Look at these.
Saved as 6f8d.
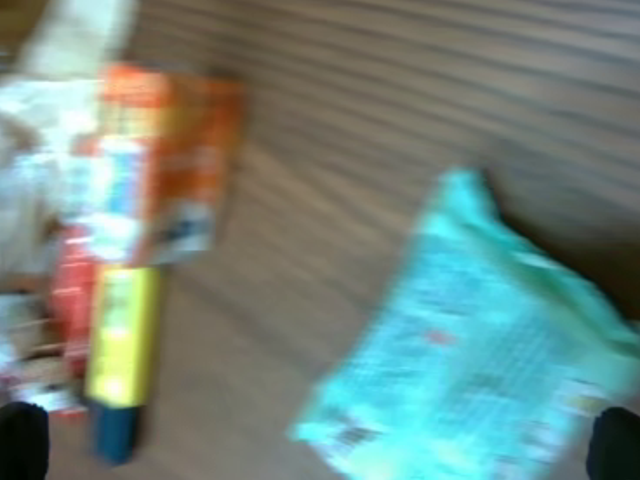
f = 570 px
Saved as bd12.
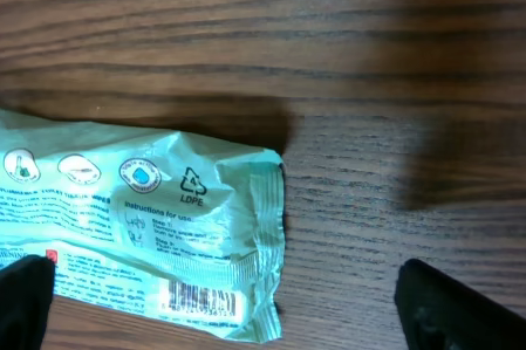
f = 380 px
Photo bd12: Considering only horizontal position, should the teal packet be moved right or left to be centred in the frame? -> right
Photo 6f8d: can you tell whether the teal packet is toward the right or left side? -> right
